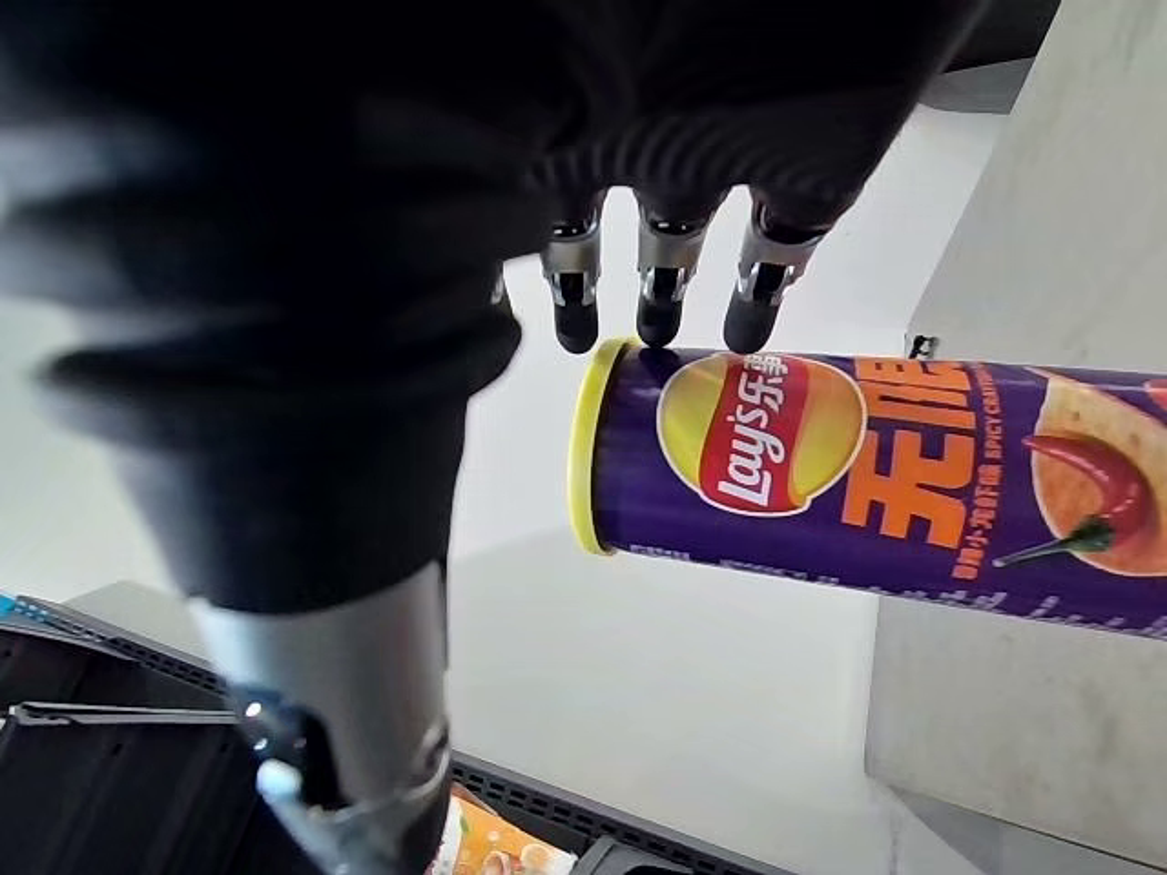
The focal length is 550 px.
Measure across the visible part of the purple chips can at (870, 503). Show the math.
Real size ≈ 6.1 cm
Endpoints: (865, 590), (880, 357)
Size in pixels = √((880 − 865)² + (590 − 357)²) = 233 px
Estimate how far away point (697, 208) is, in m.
0.110
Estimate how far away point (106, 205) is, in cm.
4.0
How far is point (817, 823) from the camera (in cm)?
55.6
